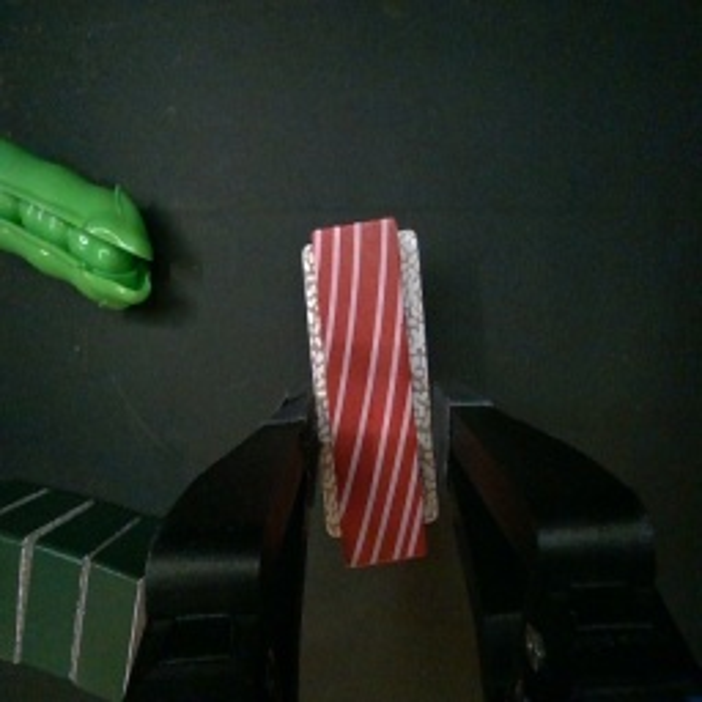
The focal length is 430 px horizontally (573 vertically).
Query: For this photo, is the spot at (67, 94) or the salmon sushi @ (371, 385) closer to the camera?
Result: The salmon sushi @ (371, 385)
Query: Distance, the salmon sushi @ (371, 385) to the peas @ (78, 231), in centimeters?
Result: Approx. 11.7 cm
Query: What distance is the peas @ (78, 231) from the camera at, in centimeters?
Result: Approx. 15.4 cm
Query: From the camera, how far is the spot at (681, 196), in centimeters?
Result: Approx. 14.3 cm
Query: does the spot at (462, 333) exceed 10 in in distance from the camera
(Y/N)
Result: N
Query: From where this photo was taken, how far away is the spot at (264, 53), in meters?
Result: Approx. 0.165 m
